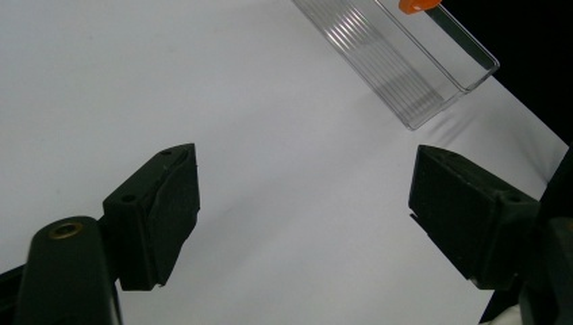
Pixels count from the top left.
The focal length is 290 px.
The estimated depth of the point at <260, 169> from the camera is 247 mm.
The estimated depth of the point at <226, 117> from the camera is 259 mm.
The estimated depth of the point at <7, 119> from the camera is 198 mm.
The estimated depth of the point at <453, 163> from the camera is 88 mm.
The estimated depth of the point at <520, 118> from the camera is 428 mm.
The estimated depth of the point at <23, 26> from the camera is 233 mm.
